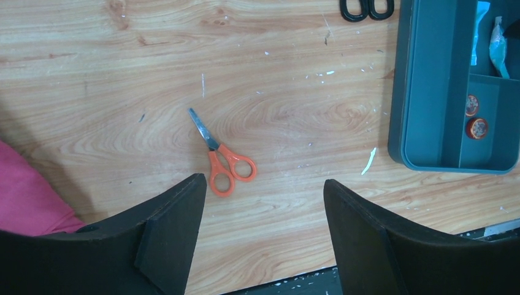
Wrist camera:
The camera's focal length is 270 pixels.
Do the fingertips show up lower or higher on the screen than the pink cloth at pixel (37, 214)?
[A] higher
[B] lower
[A]

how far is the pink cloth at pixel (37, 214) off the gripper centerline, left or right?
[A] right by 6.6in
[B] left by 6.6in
[B]

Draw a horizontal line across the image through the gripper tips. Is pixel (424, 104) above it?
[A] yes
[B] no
[A]

